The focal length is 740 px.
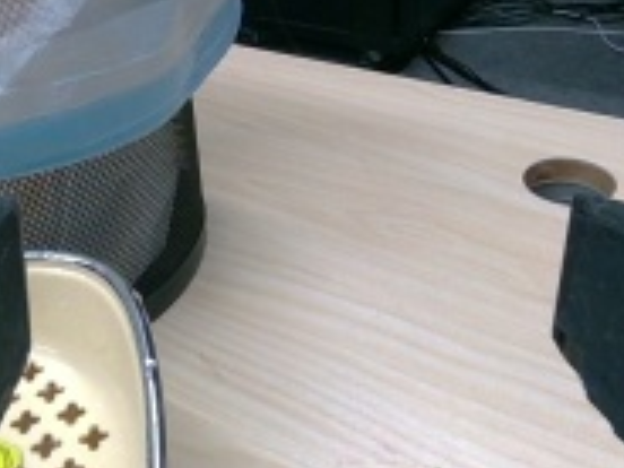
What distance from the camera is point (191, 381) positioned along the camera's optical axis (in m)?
0.337

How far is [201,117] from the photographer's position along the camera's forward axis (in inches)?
21.23

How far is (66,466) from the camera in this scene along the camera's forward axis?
181 millimetres

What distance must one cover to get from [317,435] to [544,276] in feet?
0.478

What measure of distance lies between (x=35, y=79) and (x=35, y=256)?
0.248 ft

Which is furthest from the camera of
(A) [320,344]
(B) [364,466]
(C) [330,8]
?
(C) [330,8]

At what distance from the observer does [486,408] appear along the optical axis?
319mm

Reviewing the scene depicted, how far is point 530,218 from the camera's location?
1.376ft

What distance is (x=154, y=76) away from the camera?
276 mm

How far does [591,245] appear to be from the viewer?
3.78 inches

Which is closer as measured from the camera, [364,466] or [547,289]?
[364,466]

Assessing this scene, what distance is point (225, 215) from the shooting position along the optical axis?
0.439m

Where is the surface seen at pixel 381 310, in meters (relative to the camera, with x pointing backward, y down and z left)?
(-0.367, 0.037, -0.032)

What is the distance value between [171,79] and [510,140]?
271 millimetres

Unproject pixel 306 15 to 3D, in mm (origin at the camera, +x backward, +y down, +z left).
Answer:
(-1974, -593, 16)

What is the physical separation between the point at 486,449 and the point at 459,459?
0.039ft

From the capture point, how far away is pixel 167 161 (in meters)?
0.349

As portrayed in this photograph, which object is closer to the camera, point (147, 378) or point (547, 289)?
point (147, 378)

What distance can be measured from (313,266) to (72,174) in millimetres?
146

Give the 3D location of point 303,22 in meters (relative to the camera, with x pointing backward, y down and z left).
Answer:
(-1.987, -0.579, 0.026)

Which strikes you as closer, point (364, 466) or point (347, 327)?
point (364, 466)

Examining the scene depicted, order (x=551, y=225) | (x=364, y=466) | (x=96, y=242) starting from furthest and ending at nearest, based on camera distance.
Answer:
(x=551, y=225) → (x=96, y=242) → (x=364, y=466)

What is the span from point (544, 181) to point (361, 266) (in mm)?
133
